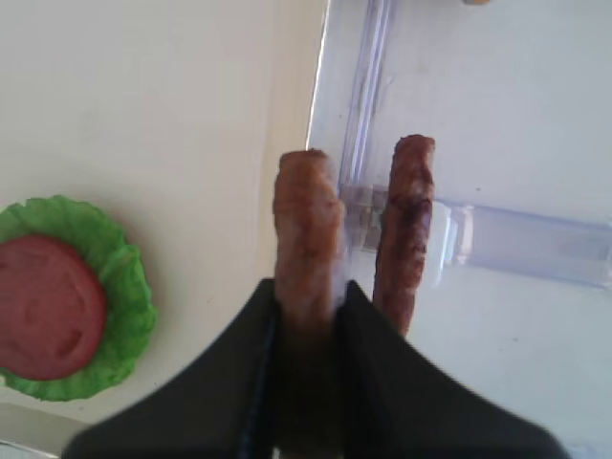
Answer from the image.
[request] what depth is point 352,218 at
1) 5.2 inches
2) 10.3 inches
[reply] 2)
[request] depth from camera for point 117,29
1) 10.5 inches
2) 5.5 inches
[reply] 1)
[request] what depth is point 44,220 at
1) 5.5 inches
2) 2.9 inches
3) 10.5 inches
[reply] 3)
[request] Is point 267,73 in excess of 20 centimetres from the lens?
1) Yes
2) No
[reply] 1)
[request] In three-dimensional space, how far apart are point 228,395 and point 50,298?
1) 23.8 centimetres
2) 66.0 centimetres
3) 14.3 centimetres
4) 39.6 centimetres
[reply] 1)
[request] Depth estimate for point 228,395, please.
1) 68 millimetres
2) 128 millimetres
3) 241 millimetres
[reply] 1)
